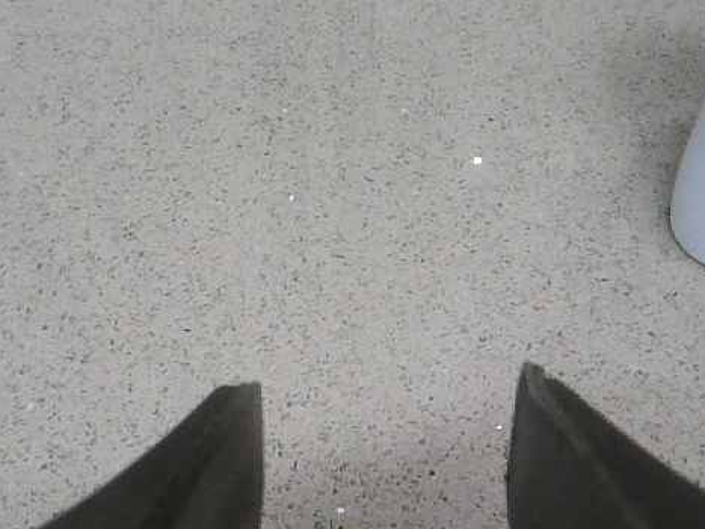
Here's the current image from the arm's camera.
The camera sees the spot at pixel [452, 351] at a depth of 13.4 inches.
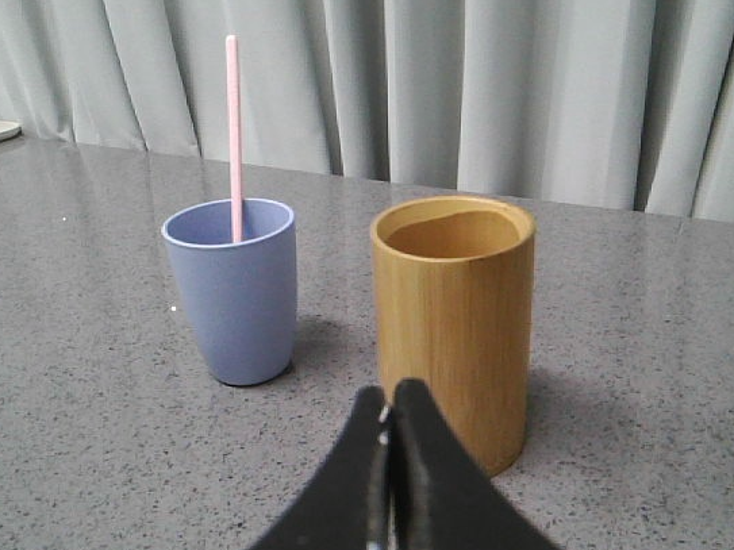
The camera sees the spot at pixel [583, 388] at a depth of 16.2 inches.
